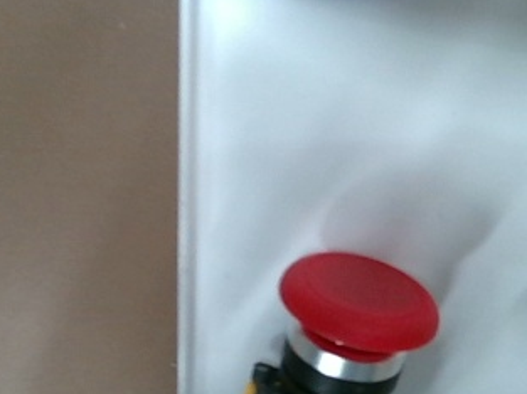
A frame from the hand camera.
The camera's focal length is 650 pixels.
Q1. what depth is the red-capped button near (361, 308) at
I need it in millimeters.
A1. 152 mm or so.

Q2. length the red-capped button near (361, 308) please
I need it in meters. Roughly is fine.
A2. It's 0.04 m long.

